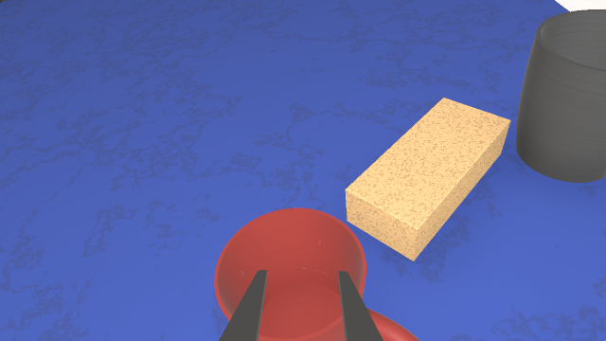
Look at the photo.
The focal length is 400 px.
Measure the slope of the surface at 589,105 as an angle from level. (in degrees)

88

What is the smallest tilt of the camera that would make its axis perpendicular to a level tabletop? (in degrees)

46

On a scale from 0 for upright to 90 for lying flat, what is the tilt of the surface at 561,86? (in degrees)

2

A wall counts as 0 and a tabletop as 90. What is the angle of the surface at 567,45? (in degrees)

2

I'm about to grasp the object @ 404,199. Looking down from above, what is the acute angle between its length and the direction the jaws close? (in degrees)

48

